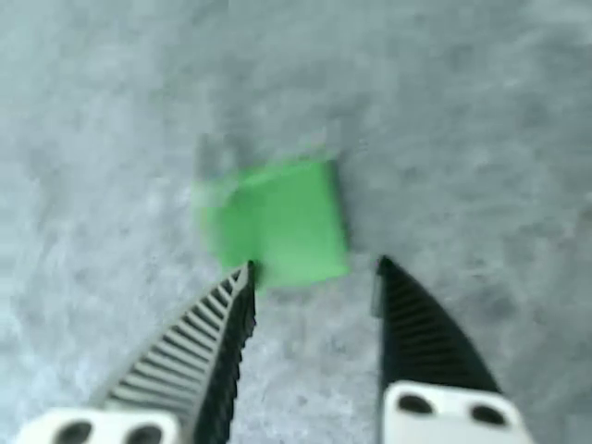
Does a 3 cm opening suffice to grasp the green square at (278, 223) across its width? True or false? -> false
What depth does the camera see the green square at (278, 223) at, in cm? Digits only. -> 11.8
